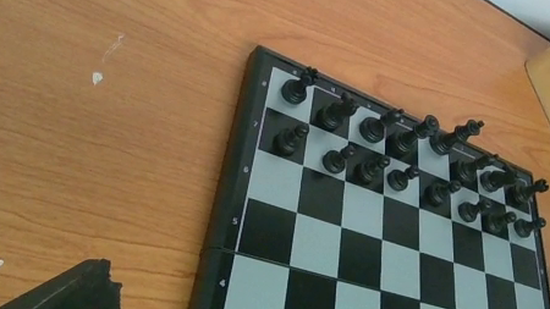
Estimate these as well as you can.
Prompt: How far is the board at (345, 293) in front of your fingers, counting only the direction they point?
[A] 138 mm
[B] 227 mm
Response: [A]

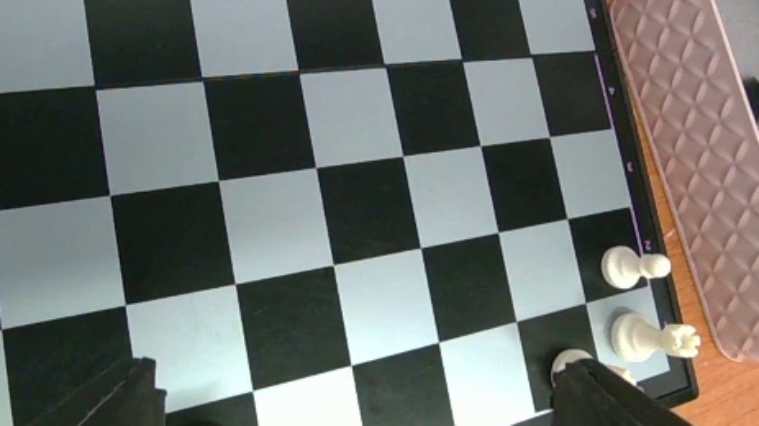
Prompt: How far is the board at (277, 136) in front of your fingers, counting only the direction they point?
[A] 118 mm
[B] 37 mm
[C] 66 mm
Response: [A]

